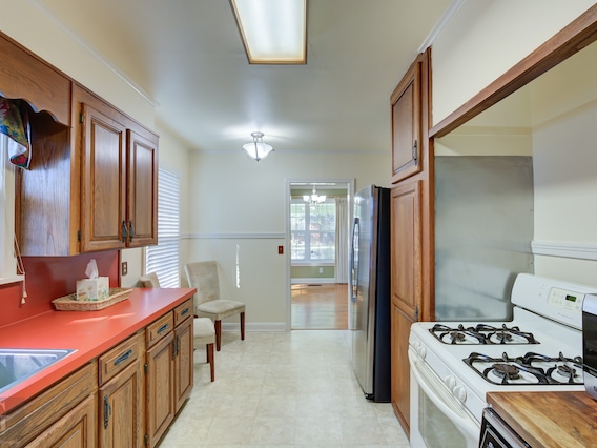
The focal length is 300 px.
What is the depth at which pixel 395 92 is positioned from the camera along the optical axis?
2.32 metres

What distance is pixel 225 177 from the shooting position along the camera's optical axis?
13.9 ft

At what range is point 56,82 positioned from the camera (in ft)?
4.85

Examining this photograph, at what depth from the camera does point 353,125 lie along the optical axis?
10.5ft

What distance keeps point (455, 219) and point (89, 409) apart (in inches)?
80.5

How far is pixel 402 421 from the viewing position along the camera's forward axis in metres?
2.10

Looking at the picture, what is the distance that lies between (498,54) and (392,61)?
922 millimetres

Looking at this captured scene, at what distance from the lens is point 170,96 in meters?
2.51

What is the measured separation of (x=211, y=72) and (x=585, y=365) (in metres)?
2.42

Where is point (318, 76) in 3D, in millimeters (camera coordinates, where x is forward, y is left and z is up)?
(2151, -149, 1064)

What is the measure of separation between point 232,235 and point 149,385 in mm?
2579

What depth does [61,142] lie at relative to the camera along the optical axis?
158 cm

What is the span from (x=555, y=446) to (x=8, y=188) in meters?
2.36

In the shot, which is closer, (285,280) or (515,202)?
(515,202)

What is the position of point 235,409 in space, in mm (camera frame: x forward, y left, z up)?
(2377, 495, -1473)

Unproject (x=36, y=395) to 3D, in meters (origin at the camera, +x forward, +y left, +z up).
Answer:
(1.00, 0.87, -0.57)

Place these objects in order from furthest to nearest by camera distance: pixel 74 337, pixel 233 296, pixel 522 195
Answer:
pixel 233 296, pixel 522 195, pixel 74 337

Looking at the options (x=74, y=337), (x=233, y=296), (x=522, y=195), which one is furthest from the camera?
(x=233, y=296)

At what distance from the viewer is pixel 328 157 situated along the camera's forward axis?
4246mm

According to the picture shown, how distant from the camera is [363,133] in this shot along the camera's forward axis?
345cm

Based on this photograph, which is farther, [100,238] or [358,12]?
[100,238]

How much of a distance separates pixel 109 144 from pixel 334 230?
6169 millimetres

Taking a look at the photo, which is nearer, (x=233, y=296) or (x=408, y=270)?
(x=408, y=270)
